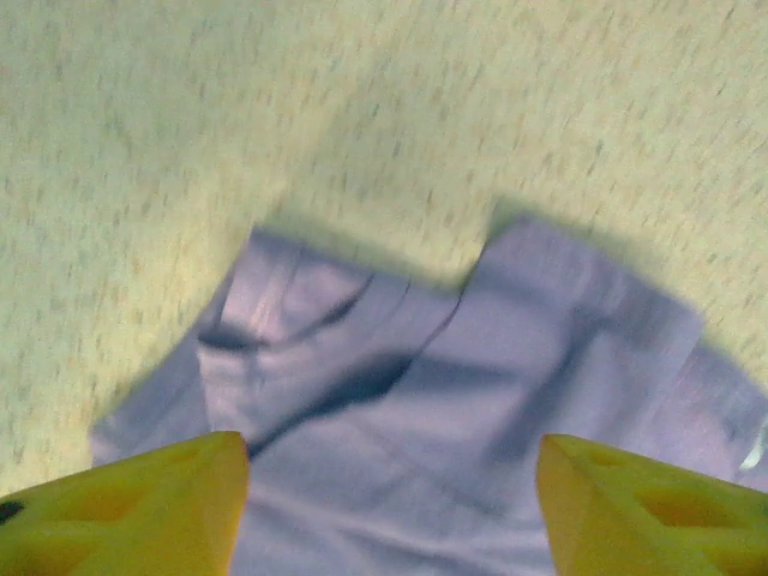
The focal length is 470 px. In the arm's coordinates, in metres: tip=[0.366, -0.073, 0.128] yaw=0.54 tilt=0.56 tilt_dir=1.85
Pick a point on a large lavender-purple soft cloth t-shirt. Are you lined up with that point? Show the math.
Large lavender-purple soft cloth t-shirt: at (393, 402)
Where the gripper would land: (350, 381)
Offset right in the image ≈ 0.019 m
Offset up in the image ≈ -0.010 m
Image right, in the arm's axes = (cos(yaw), sin(yaw)) = (cos(0.54), sin(0.54)) = (0.858, 0.514)
Image up, in the arm's axes = (-sin(yaw), cos(yaw)) = (-0.514, 0.858)
Move = offset right × image right + offset up × image up = 0.019 × (0.858, 0.514) + (-0.010) × (-0.514, 0.858) = (0.021, 0.001) m
Target = tip + move = (0.366, -0.073) + (0.021, 0.001) = (0.387, -0.072) m
Distance to move = √(0.021² + 0.001²) = 0.021 m
Lined up (within 0.02 m)? 0.021 ≥ 0.02, so no
